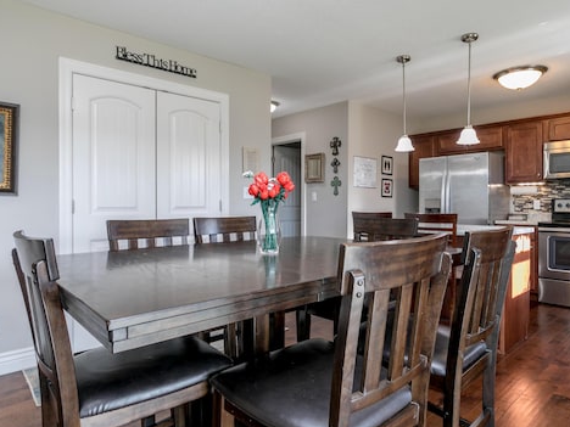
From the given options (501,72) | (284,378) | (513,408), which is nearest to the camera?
(284,378)

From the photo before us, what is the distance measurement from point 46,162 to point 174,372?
7.20 ft

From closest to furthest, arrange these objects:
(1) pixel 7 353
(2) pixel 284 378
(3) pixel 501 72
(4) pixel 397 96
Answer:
(2) pixel 284 378, (1) pixel 7 353, (3) pixel 501 72, (4) pixel 397 96

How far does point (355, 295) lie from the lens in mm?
774

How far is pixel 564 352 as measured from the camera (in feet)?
8.73

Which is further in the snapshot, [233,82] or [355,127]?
[355,127]

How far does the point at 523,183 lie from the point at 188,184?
3.92m

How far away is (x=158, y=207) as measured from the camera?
10.6 feet

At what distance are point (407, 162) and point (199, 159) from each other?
334 cm

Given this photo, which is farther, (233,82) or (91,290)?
(233,82)

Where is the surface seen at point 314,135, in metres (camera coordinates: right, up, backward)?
(0.42, 1.06, -5.09)

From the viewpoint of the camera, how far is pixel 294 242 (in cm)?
226

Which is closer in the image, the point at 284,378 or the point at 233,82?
the point at 284,378

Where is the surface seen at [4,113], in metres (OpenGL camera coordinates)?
(-1.81, 0.65, -2.52)

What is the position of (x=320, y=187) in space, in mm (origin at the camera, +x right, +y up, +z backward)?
(493, 345, -5021)

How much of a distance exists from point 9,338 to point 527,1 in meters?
4.11

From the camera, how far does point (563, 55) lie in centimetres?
312

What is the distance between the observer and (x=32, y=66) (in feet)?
8.66

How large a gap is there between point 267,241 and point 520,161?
3.94m

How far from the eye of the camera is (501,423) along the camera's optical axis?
1.81 metres

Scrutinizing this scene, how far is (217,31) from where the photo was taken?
2949mm

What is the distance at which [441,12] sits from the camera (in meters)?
2.58

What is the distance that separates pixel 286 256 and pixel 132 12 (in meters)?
2.19
